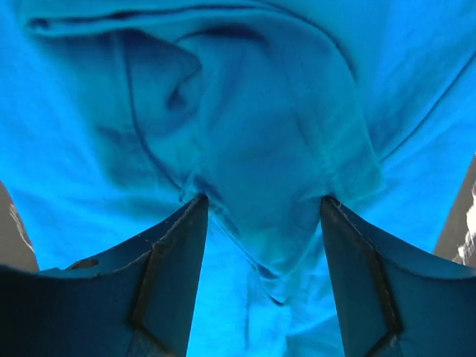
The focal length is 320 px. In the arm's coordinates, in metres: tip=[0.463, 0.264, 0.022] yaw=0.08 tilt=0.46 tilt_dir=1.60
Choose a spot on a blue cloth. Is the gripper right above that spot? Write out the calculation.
Blue cloth: pixel (268, 86)
Going straight down, the gripper lands at: (262, 202)
Gap right in the image ≈ 0.002 m
Gap up in the image ≈ 0.053 m
Image right, in the arm's axes = (cos(yaw), sin(yaw)) = (cos(0.08), sin(0.08)) = (0.997, 0.080)
Image up, in the arm's axes = (-sin(yaw), cos(yaw)) = (-0.080, 0.997)
Move = gap right × image right + gap up × image up = 0.002 × (0.997, 0.080) + 0.053 × (-0.080, 0.997) = (-0.002, 0.053) m
New position = tip + move = (0.463, 0.264) + (-0.002, 0.053) = (0.461, 0.317) m
Distance to move = √((-0.002)² + 0.053²) = 0.053 m
Lined up (within 0.02 m)? 0.053 ≥ 0.02, so no
